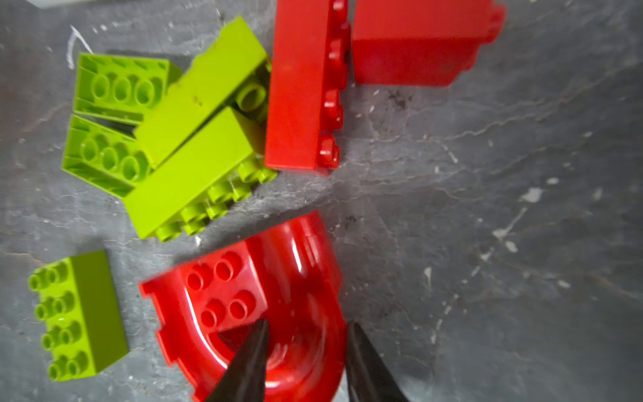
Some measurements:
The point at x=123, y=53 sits 13.7 cm from the camera.
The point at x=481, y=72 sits 9.0 cm from the camera.
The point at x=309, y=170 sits 7.8 cm from the camera.
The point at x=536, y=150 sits 8.6 cm from the camera.
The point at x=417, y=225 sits 9.8 cm from the camera.
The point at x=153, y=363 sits 13.7 cm from the camera.
